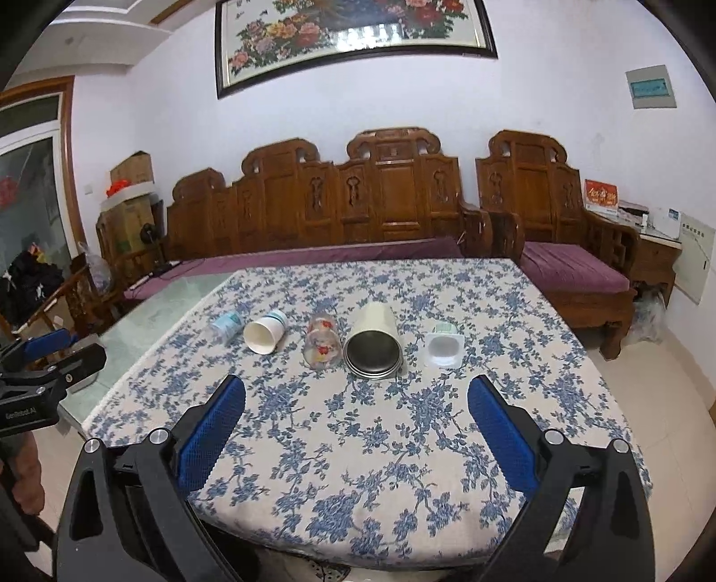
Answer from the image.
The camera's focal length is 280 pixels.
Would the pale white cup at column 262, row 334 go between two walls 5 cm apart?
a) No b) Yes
a)
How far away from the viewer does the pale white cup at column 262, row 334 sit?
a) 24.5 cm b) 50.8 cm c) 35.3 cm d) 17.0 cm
b)
